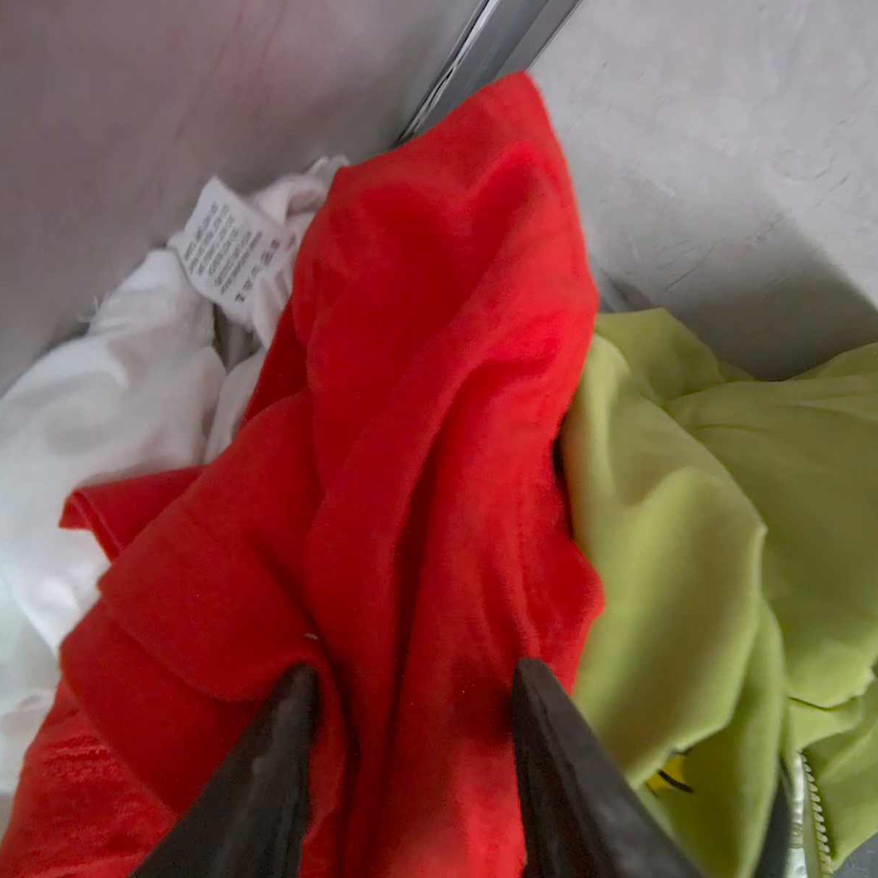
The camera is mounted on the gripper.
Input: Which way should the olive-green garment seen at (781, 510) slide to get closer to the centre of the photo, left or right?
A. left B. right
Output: A. left
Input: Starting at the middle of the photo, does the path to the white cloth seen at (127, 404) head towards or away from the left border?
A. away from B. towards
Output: B. towards
